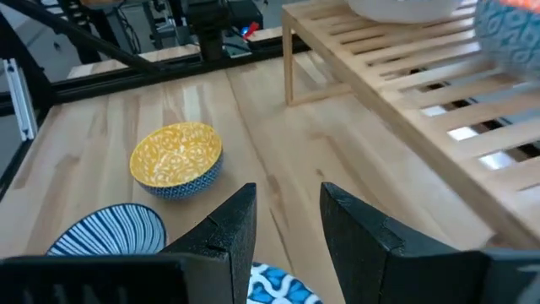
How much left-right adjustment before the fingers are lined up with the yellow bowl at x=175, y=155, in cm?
Left 14.7 centimeters
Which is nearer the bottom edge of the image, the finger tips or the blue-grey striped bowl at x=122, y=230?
The blue-grey striped bowl at x=122, y=230
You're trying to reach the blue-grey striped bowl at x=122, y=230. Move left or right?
Left
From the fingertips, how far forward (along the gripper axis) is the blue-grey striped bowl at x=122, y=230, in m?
0.157 meters
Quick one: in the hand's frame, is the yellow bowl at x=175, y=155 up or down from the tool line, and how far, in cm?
Down 9.3 centimeters
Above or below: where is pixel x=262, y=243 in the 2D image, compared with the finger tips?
Below
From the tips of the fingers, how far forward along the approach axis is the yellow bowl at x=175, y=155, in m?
0.283 meters
